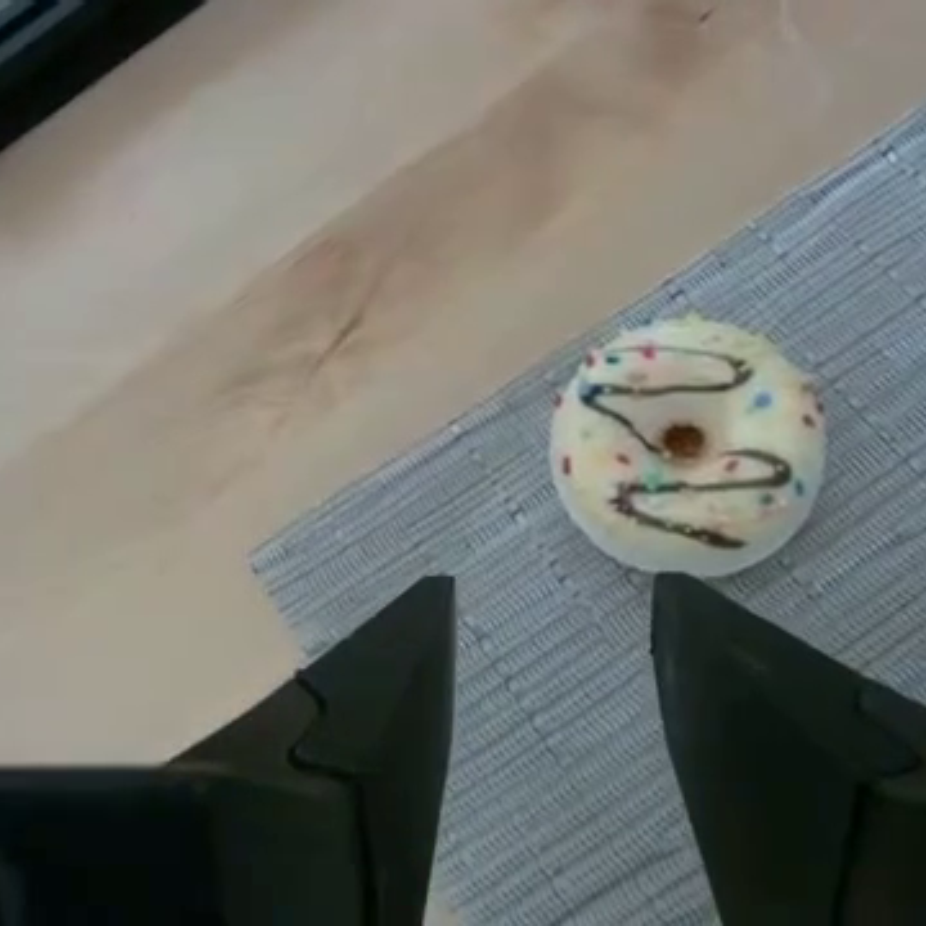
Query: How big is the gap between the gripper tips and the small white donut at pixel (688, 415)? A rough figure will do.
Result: Estimated at 0.06 metres.
